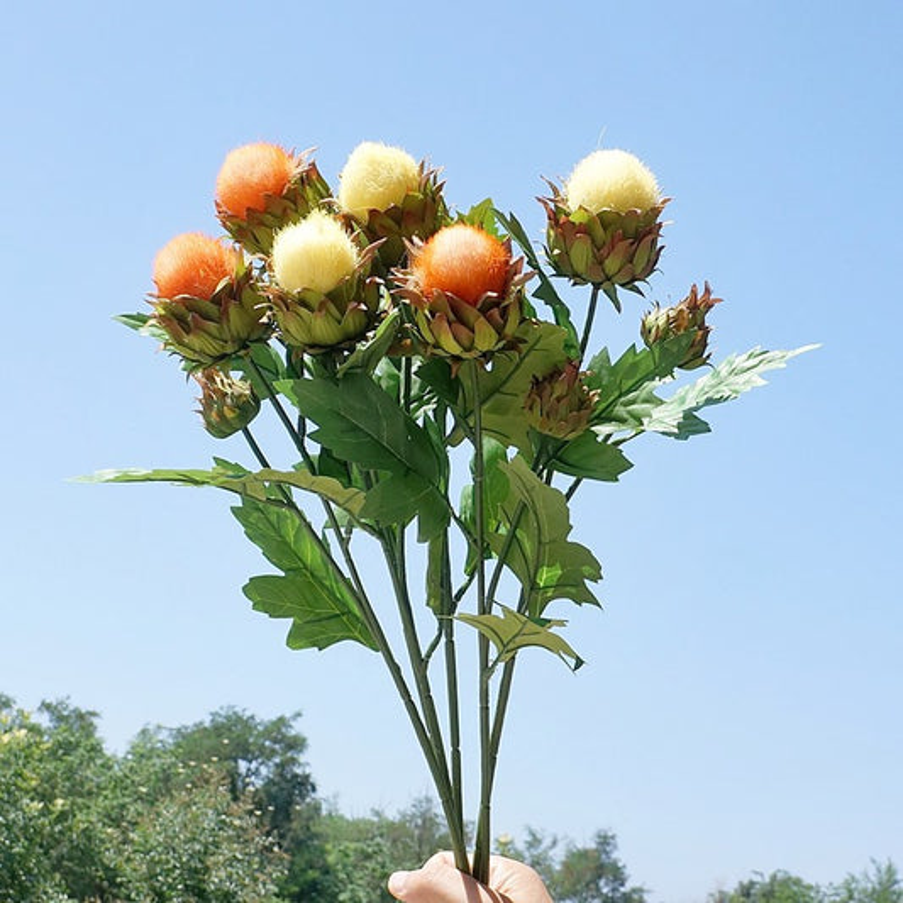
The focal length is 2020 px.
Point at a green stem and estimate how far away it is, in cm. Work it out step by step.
Position in the image: (485, 653)
Opposite edges: (470, 363), (485, 881)
Span in pixels = sqrt((485 - 470)**2 + (881 - 363)**2) = 518 px
True span ~ 32.7 cm
Distance = focal length * true span / span in pixels = 2020 * 32.7 / 518 = 127.5 cm
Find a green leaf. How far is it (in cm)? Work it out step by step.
Position in the image: (244, 483)
Opposite edges: (82, 480), (363, 493)
Span in pixels = sqrt((363 - 82)**2 + (493 - 480)**2) = 281 px
True span ~ 16.7 cm
Distance = focal length * true span / span in pixels = 2020 * 16.7 / 281 = 120.0 cm
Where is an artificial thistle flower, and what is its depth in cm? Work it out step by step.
Position in the image: (605, 222)
Opposite edges: (598, 285), (614, 151)
Span in pixels = sqrt((614 - 598)**2 + (285 - 151)**2) = 135 px
True span ~ 8.1 cm
Distance = focal length * true span / span in pixels = 2020 * 8.1 / 135 = 121.2 cm
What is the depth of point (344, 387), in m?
1.179
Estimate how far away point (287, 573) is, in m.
1.320
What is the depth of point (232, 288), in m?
1.167
